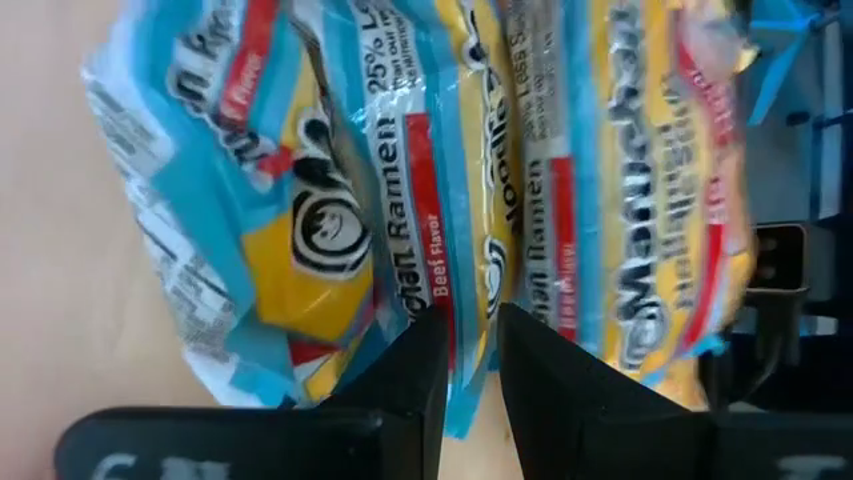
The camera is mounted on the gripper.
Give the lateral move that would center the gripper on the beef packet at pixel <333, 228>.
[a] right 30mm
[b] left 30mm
[b] left 30mm
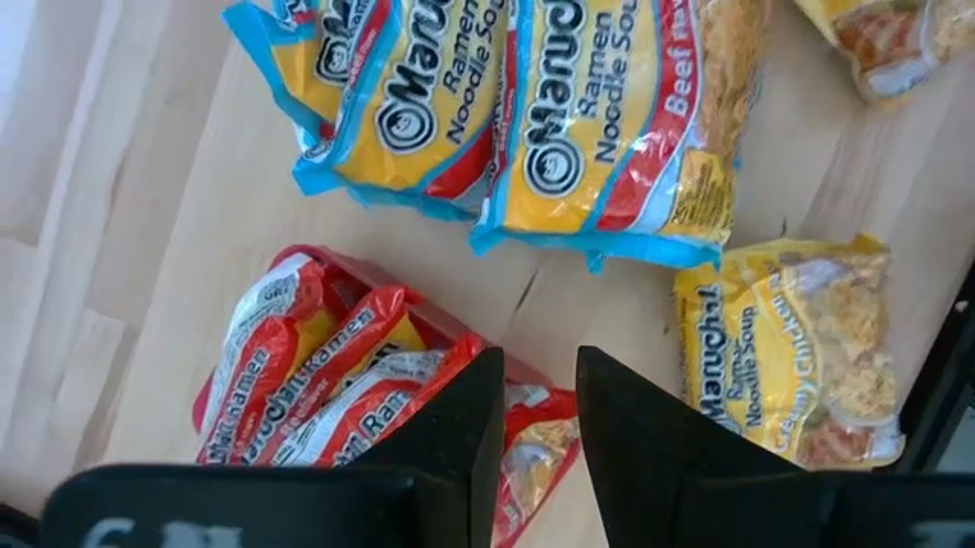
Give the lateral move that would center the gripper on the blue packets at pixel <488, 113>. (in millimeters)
Left 12mm
